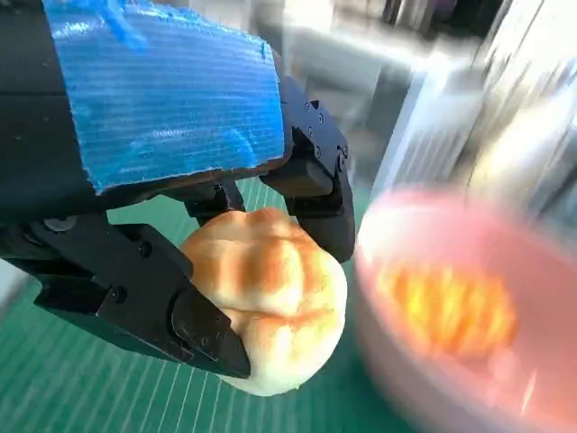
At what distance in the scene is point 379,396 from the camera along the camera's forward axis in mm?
246

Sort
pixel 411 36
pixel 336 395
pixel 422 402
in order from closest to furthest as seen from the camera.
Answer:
pixel 422 402 → pixel 336 395 → pixel 411 36

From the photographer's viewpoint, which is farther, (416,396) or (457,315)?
(457,315)

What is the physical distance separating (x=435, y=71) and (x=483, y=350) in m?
1.306

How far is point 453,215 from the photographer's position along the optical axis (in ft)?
0.982

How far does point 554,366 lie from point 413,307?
0.385 feet

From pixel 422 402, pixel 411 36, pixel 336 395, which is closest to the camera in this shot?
pixel 422 402

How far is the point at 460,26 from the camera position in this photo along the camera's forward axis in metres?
1.475

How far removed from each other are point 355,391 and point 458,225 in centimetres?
16.1

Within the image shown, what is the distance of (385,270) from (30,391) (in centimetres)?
24.7

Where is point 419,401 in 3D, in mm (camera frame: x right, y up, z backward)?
(66, -91, -174)

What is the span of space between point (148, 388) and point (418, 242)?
0.229m

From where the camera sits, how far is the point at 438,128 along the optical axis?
1.553 meters

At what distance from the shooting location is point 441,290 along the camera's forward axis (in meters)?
0.252

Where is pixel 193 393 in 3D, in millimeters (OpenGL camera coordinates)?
(-60, -111, -223)

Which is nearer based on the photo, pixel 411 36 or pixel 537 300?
pixel 537 300

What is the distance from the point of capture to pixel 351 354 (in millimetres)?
270

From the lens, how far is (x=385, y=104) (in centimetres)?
133.0

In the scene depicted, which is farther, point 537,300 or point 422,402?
point 537,300

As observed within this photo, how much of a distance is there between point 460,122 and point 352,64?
700 mm

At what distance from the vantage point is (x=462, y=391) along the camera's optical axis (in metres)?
0.149

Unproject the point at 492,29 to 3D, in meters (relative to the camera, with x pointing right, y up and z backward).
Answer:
(0.852, 0.786, -1.453)

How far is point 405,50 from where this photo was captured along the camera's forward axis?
48.33 inches
